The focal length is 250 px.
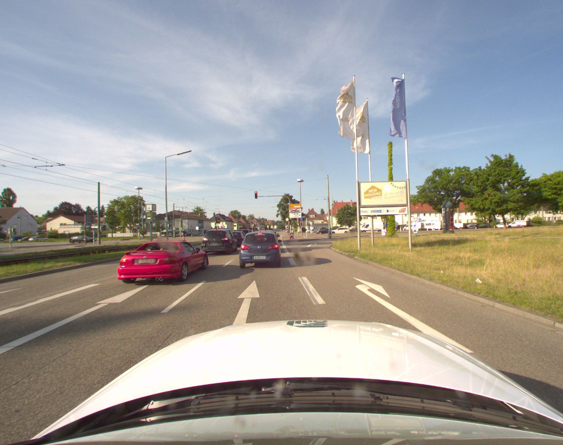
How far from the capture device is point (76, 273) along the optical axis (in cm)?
1002

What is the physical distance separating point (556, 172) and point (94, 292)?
5740 centimetres

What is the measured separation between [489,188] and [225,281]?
45.7m

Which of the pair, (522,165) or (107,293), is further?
(522,165)

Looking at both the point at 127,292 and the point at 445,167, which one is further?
the point at 445,167

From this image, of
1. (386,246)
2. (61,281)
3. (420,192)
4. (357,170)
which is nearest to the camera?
(61,281)

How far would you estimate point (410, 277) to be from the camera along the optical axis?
7.47m

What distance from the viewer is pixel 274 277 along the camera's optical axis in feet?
26.7

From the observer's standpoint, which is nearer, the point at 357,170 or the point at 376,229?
the point at 357,170

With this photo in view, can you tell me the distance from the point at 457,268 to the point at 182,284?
30.3ft

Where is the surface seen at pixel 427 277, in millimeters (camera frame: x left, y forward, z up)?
(-4314, 6929, -1597)

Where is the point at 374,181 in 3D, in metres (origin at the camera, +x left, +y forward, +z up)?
(-5.96, 15.32, 2.53)

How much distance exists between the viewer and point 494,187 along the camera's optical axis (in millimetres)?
33436

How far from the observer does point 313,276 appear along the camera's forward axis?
8.09 m

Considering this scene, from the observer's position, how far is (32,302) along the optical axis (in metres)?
5.86

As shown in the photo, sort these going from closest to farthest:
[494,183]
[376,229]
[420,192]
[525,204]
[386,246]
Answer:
[386,246]
[494,183]
[525,204]
[420,192]
[376,229]

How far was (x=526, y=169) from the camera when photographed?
31244 mm

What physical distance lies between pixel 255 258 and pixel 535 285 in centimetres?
847

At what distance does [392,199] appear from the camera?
15.2 m

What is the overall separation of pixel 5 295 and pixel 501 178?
1873 inches

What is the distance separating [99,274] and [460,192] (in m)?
62.2

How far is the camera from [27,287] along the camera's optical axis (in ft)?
25.0

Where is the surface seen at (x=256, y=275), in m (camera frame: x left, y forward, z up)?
(0.81, 8.47, -1.77)
